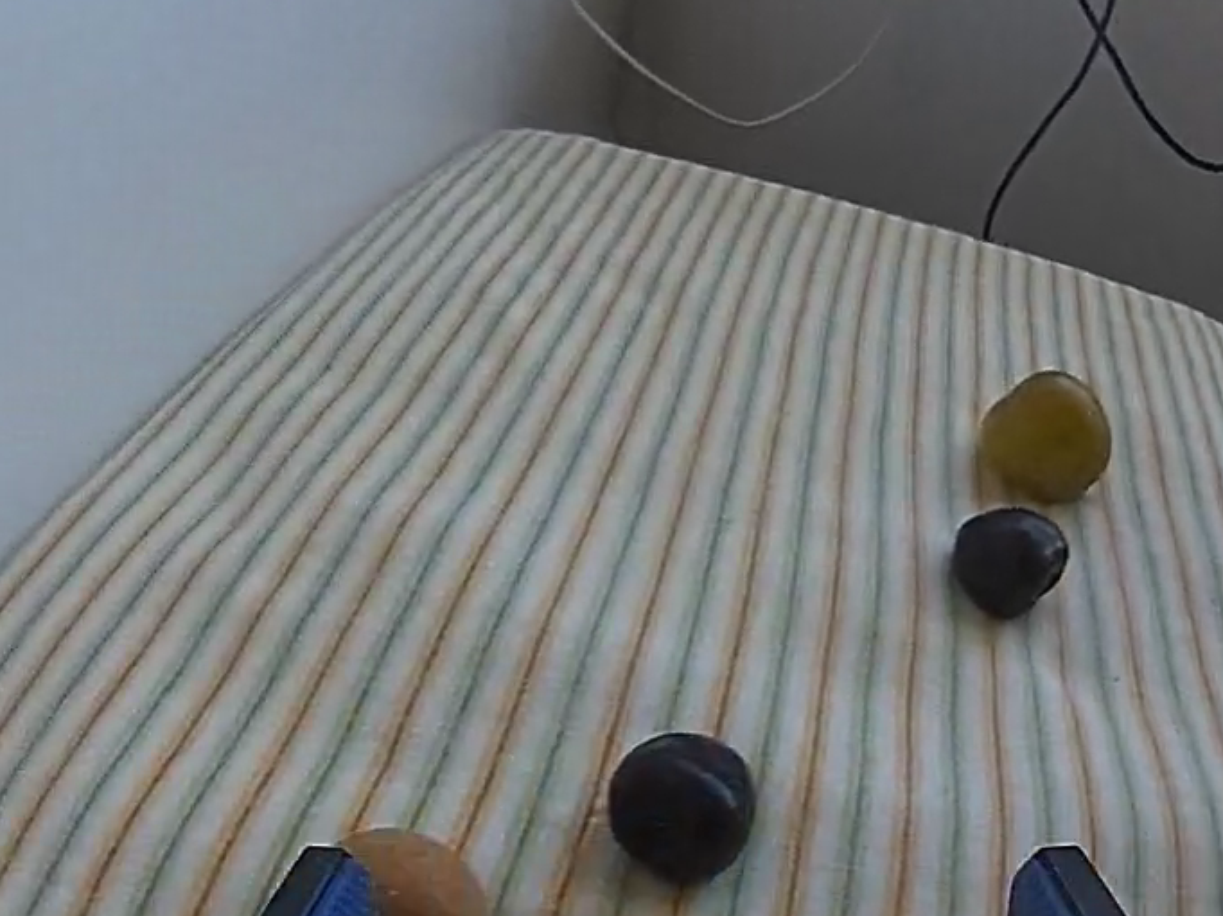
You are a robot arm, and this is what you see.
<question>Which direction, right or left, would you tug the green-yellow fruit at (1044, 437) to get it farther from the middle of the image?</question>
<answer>Right</answer>
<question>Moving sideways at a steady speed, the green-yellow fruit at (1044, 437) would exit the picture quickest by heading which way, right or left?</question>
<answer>Right</answer>
